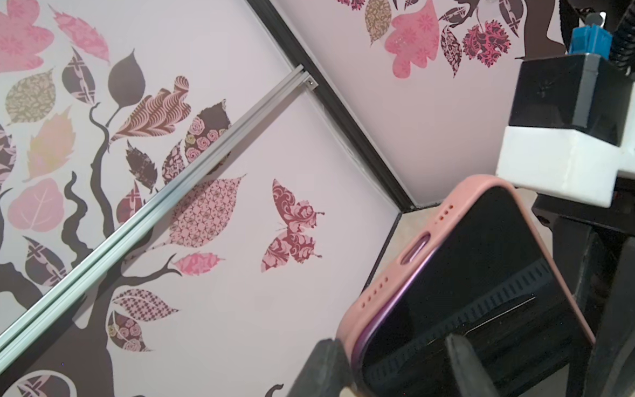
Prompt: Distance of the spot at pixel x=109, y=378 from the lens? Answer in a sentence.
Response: The spot at pixel x=109, y=378 is at a depth of 59.9 centimeters.

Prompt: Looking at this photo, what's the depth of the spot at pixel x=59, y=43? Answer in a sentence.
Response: Measured from the camera, the spot at pixel x=59, y=43 is 60.4 centimeters away.

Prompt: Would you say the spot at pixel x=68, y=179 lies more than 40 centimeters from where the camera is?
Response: yes

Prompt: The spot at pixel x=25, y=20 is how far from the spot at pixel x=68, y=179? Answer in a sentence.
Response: The vector from the spot at pixel x=68, y=179 to the spot at pixel x=25, y=20 has a length of 22.1 centimeters.

